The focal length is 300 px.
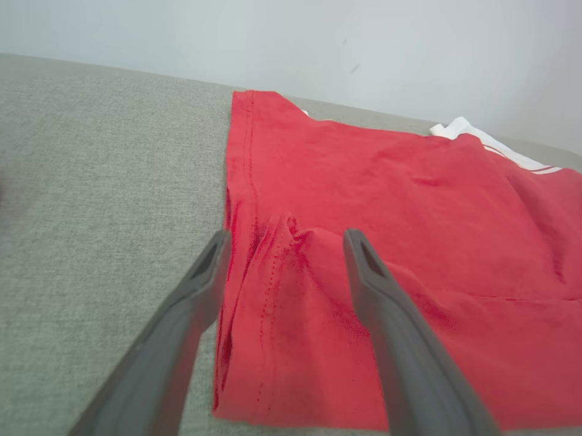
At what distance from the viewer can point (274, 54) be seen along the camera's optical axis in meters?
0.441

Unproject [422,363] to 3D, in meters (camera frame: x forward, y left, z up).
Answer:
(0.063, -0.029, -0.032)

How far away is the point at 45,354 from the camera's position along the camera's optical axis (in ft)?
0.340

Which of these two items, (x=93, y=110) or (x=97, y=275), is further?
(x=93, y=110)

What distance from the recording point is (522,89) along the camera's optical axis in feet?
1.870

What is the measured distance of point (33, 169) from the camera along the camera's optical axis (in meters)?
0.157

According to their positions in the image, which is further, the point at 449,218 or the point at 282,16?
the point at 282,16

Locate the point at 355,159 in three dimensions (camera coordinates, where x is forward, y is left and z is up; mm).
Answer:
(246, -53, 48)

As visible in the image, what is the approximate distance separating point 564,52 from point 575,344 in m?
0.612

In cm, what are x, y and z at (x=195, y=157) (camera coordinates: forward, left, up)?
(19.9, 6.4, 4.1)

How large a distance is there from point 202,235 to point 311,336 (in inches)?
3.00

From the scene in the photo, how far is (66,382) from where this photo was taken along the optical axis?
0.329 ft

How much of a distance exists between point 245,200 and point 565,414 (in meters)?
0.204

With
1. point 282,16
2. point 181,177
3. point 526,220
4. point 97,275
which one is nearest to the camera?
point 97,275

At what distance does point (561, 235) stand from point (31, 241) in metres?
0.367

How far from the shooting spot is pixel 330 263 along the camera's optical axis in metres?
0.151

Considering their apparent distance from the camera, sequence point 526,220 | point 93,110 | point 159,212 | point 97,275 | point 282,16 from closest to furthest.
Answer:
point 97,275 → point 159,212 → point 93,110 → point 526,220 → point 282,16

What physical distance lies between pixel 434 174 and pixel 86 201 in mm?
259

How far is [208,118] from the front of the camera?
0.240 m

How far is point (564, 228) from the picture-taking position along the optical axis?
249 mm

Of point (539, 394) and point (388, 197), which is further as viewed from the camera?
point (388, 197)

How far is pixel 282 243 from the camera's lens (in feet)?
0.516

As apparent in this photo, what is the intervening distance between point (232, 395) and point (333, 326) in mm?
56
